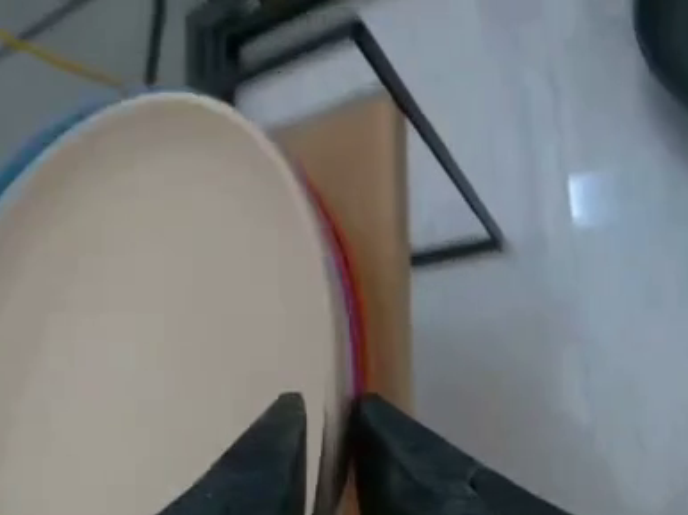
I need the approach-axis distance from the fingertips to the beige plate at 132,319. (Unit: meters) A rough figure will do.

0.07 meters forward.

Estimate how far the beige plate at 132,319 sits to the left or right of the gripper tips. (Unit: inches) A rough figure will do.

2 inches left, roughly.

